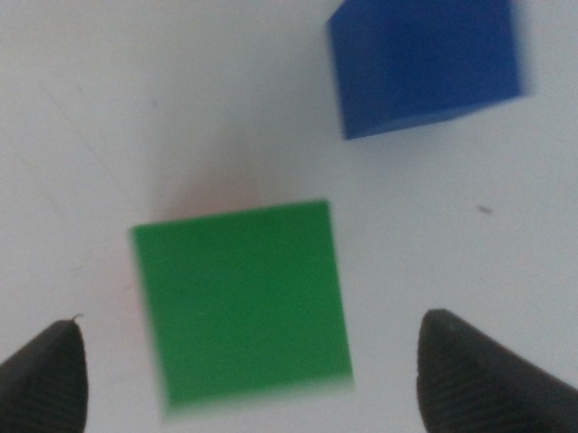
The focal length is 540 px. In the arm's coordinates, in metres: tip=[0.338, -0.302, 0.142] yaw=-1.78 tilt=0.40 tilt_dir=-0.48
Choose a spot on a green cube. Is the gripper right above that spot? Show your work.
Green cube: at (243, 300)
Where the gripper would land: (243, 328)
Offset right in the image ≈ 0.000 m
Offset up in the image ≈ 0.007 m
Image right, in the arm's axes = (cos(yaw), sin(yaw)) = (cos(-1.78), sin(-1.78)) = (-0.208, -0.978)
Image up, in the arm's axes = (-sin(yaw), cos(yaw)) = (0.978, -0.208)
Move = offset right × image right + offset up × image up = 0.000 × (-0.208, -0.978) + 0.007 × (0.978, -0.208) = (0.007, -0.001) m
New position = tip + move = (0.338, -0.302) + (0.007, -0.001) = (0.345, -0.303) m
Length of the move = √(0.007² + (-0.001)²) = 0.007 m
Lined up (within 0.02 m)? 0.007 < 0.02, so yes
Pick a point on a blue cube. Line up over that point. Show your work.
Blue cube: at (424, 60)
Where the gripper would land: (243, 328)
Offset right in the image ≈ 0.069 m
Offset up in the image ≈ 0.080 m
Image right, in the arm's axes = (cos(yaw), sin(yaw)) = (cos(-1.78), sin(-1.78)) = (-0.208, -0.978)
Image up, in the arm's axes = (-sin(yaw), cos(yaw)) = (0.978, -0.208)
Move = offset right × image right + offset up × image up = 0.069 × (-0.208, -0.978) + 0.080 × (0.978, -0.208) = (0.064, -0.084) m
New position = tip + move = (0.338, -0.302) + (0.064, -0.084) = (0.402, -0.386) m
Length of the move = √(0.064² + (-0.084)²) = 0.106 m
Lined up already (within 0.02 m)? 0.106 ≥ 0.02, so no
